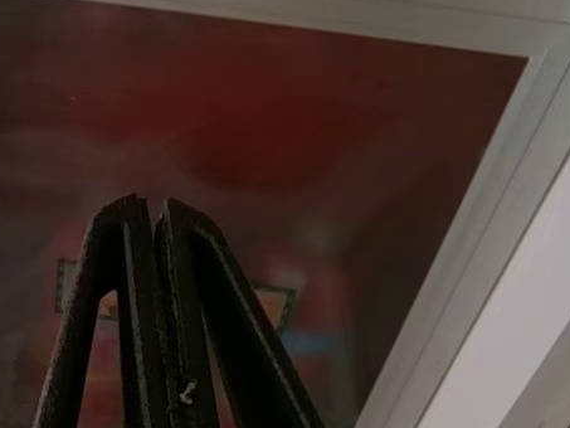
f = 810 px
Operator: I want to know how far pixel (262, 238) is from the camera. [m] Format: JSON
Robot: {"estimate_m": 0.916}
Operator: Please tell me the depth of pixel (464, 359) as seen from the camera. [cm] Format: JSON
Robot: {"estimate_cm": 101.5}
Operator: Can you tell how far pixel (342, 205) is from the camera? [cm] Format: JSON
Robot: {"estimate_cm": 89.3}
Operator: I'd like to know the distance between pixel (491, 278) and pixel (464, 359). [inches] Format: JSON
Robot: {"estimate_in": 4.5}
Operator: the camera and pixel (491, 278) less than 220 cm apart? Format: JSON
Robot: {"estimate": true}
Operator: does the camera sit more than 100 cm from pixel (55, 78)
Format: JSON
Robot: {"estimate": false}
